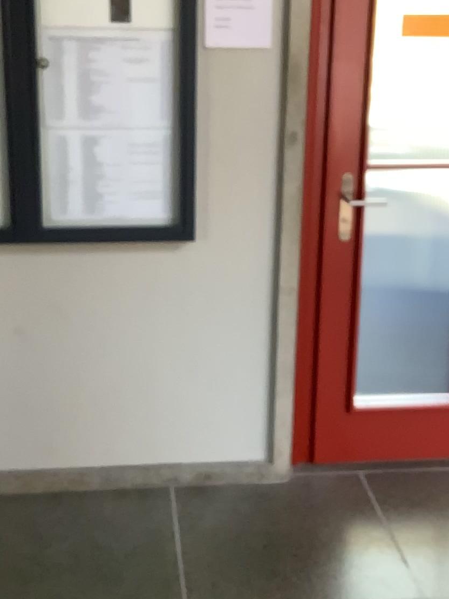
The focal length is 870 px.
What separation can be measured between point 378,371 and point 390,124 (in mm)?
891

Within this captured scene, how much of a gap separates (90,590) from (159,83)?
1.50 metres

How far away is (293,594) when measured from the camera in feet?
8.47

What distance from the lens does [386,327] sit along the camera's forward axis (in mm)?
3119

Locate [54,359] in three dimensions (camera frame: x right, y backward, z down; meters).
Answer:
(-0.57, -2.95, 0.20)

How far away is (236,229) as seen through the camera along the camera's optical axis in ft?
9.45

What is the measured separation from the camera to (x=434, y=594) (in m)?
2.60

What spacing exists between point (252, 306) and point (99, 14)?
108 centimetres

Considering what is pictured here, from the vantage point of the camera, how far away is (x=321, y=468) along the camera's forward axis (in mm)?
3178

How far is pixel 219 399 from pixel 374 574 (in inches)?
29.9

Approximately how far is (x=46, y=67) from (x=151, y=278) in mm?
762

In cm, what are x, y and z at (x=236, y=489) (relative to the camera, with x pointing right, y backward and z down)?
(4, -305, 64)

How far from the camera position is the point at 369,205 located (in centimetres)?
296

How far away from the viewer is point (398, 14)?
108 inches

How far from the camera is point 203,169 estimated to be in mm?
2795

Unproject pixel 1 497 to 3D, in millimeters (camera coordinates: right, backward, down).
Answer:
(-739, -2987, 650)

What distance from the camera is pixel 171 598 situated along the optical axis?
2.55 metres

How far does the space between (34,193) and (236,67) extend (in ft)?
2.48
